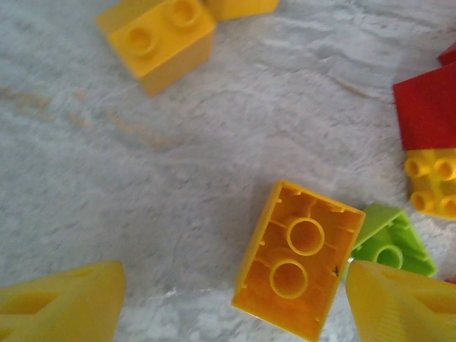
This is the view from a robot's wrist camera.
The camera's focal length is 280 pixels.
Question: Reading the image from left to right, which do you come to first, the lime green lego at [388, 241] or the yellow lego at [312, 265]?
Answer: The yellow lego.

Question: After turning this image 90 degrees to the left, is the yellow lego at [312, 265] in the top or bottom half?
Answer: Top.

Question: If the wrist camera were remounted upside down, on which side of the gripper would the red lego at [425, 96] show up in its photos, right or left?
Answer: Left.

